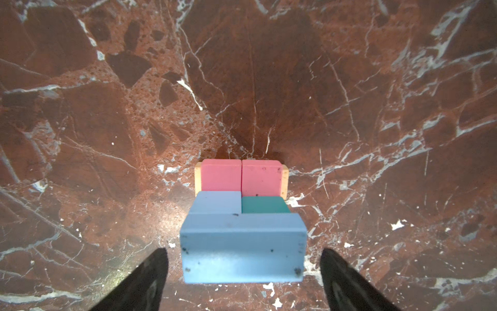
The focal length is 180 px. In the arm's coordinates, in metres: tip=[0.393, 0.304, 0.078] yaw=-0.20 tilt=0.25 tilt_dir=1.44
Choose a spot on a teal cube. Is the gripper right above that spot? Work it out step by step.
Teal cube: at (264, 205)
Going straight down, the gripper lands at: (240, 257)
Offset right in the image ≈ 0.016 m
Offset up in the image ≈ 0.017 m
Image right, in the arm's axes = (cos(yaw), sin(yaw)) = (cos(-0.20), sin(-0.20)) = (0.980, -0.199)
Image up, in the arm's axes = (-sin(yaw), cos(yaw)) = (0.199, 0.980)
Move = offset right × image right + offset up × image up = 0.016 × (0.980, -0.199) + 0.017 × (0.199, 0.980) = (0.019, 0.013) m
New position = tip + move = (0.393, 0.304) + (0.019, 0.013) = (0.412, 0.317) m
Distance to move = √(0.019² + 0.013²) = 0.023 m
Lined up (within 0.02 m)? 0.023 ≥ 0.02, so no
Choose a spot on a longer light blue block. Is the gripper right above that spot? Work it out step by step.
Longer light blue block: at (242, 247)
Going straight down, the gripper lands at: (240, 257)
Offset right in the image ≈ 0.001 m
Offset up in the image ≈ 0.012 m
Image right, in the arm's axes = (cos(yaw), sin(yaw)) = (cos(-0.20), sin(-0.20)) = (0.980, -0.199)
Image up, in the arm's axes = (-sin(yaw), cos(yaw)) = (0.199, 0.980)
Move = offset right × image right + offset up × image up = 0.001 × (0.980, -0.199) + 0.012 × (0.199, 0.980) = (0.003, 0.012) m
New position = tip + move = (0.393, 0.304) + (0.003, 0.012) = (0.396, 0.316) m
Distance to move = √(0.003² + 0.012²) = 0.012 m
Lined up (within 0.02 m)? 0.012 < 0.02, so yes
